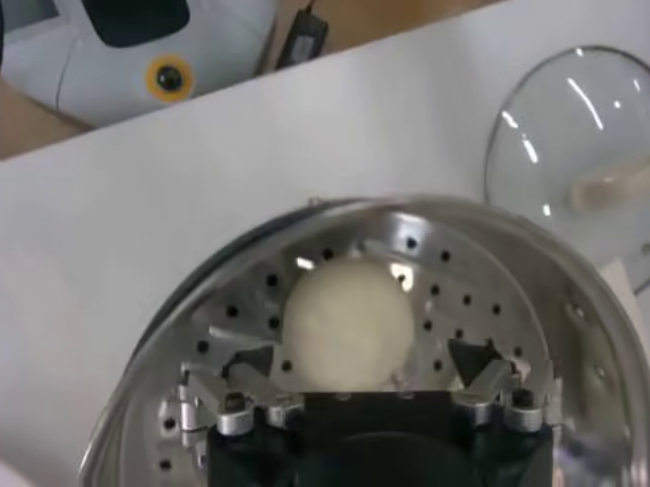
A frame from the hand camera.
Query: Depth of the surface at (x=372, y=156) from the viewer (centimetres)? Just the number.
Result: 41.8
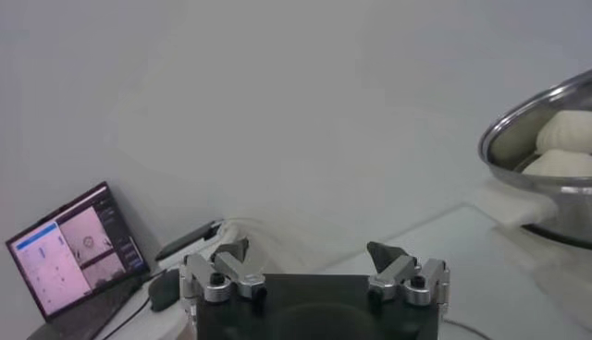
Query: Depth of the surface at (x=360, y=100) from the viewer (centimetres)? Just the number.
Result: 63.7
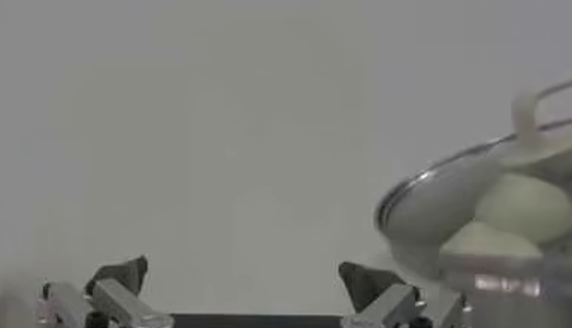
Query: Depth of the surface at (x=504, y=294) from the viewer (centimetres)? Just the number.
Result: 26.1
